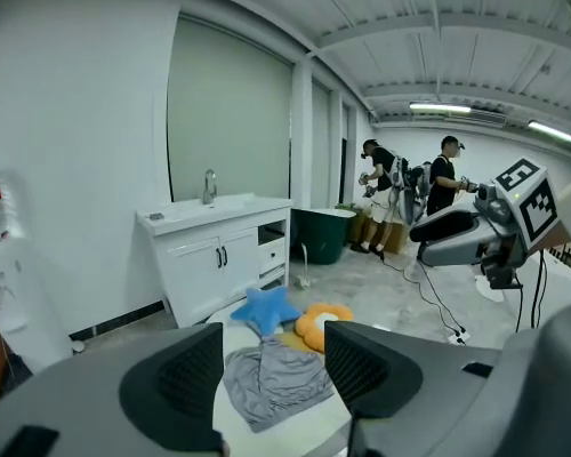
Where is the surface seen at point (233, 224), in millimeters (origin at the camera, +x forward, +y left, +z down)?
(947, 292, -24)

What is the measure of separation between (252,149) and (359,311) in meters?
1.730

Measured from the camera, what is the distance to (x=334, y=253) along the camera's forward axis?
71.31 inches

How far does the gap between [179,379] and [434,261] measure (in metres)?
0.263

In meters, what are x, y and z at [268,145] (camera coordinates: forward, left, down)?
(1.804, 0.178, -0.915)

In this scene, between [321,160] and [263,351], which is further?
[321,160]

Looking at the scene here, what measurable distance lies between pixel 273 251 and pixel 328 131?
238.9 centimetres

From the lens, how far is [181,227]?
0.690 m

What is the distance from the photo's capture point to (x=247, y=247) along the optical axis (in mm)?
1074

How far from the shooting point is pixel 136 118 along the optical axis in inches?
30.64

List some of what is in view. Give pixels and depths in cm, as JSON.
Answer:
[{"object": "shorts", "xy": [278, 383], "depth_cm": 50.0}]

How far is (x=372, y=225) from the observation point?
2085mm

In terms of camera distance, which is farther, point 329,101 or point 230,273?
point 329,101

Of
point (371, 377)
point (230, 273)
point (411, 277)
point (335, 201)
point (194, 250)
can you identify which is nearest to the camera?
point (371, 377)

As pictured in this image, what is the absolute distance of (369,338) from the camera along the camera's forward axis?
0.064 meters

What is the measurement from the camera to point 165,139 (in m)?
0.963

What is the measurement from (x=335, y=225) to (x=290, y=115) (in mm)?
1468

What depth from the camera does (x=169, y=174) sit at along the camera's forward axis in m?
1.107
